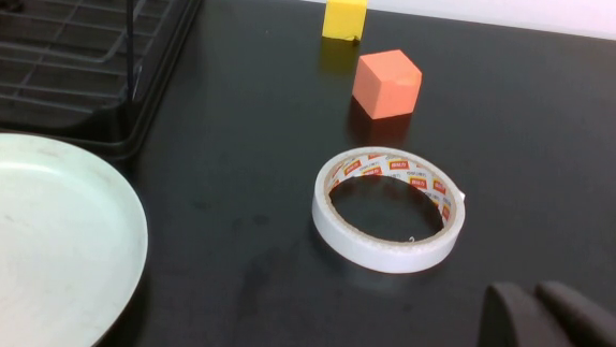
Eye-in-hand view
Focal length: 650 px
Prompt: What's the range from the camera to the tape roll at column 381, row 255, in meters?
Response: 0.389 m

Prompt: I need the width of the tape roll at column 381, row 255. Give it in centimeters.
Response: 9.3 cm

